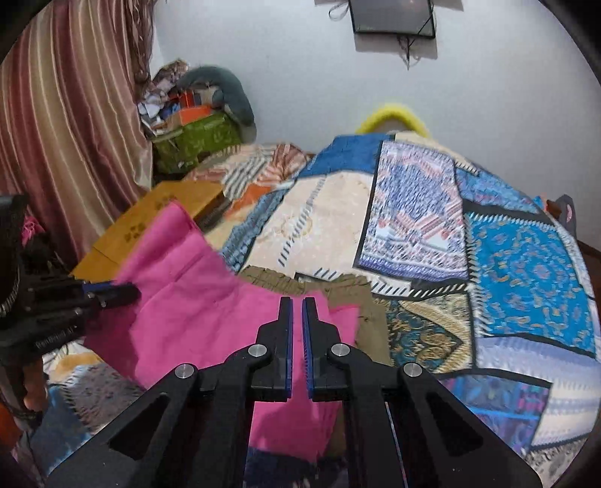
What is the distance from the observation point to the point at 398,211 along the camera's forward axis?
1.133ft

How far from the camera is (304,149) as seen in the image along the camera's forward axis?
1370 mm

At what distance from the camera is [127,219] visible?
23.12 inches

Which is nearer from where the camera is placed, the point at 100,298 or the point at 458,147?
the point at 100,298

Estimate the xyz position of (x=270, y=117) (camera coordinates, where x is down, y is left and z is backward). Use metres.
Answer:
(-0.833, 0.148, -1.304)

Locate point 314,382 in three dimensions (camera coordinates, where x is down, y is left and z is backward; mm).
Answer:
(40, -6, -62)

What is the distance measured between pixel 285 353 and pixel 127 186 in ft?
5.30

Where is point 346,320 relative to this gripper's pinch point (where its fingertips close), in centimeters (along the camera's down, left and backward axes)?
(2.9, -4.7, -7.2)

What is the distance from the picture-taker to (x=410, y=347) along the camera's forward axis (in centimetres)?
18.8

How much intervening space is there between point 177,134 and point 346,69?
1.01 m

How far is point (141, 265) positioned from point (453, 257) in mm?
384

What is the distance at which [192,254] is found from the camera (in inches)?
7.82

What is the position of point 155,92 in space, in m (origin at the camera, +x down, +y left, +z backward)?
(-1.101, 0.971, -1.141)

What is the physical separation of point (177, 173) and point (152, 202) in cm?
86.0

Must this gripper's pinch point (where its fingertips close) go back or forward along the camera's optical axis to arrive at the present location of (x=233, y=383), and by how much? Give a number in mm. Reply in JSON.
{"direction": "back", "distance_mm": 71}

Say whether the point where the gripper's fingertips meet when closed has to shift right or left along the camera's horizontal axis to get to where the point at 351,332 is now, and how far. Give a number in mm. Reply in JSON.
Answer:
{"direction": "right", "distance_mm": 49}

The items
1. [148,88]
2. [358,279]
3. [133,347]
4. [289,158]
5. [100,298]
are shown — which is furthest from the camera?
[148,88]

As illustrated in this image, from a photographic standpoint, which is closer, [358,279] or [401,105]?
[358,279]

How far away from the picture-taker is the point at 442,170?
14.95 inches

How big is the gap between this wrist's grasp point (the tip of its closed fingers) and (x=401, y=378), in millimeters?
77

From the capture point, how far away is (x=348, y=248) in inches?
12.88

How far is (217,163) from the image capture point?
82.3cm

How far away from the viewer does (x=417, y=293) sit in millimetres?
265

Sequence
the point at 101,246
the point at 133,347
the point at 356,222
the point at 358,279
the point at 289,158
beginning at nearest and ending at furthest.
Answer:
1. the point at 133,347
2. the point at 358,279
3. the point at 356,222
4. the point at 101,246
5. the point at 289,158

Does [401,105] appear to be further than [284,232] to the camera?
Yes

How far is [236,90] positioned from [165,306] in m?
1.42

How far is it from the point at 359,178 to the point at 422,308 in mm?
263
